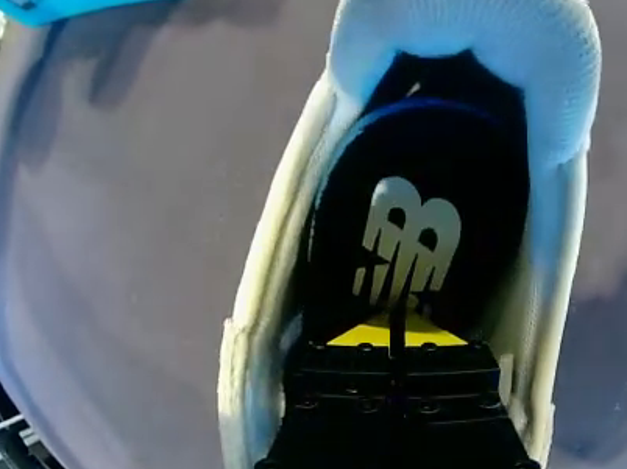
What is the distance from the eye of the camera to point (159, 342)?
193 millimetres

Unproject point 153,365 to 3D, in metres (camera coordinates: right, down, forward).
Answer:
(-0.116, 0.092, 0.198)

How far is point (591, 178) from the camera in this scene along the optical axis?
11.7 cm

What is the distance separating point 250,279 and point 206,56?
0.509 ft

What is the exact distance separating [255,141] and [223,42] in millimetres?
68

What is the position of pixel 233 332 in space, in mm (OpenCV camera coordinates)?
(-20, 23, 74)

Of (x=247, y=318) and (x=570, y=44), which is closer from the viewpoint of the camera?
(x=570, y=44)

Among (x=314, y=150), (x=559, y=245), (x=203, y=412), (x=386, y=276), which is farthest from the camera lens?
(x=203, y=412)

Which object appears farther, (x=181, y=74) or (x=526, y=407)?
(x=181, y=74)

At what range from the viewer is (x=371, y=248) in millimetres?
96

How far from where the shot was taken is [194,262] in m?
0.179

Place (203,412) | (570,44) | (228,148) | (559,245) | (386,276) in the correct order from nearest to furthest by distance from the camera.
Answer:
(570,44) < (559,245) < (386,276) < (228,148) < (203,412)

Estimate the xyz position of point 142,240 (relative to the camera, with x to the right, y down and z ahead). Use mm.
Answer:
(-110, 7, 190)

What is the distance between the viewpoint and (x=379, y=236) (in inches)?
3.67

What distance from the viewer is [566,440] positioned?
0.127 meters

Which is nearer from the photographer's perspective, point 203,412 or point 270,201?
point 270,201

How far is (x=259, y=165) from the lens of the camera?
0.535 ft

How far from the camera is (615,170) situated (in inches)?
4.41

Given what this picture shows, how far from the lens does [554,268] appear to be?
0.179 feet

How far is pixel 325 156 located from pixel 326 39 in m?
0.111

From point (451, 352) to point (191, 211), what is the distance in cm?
15.1

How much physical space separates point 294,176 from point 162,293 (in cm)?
15.3
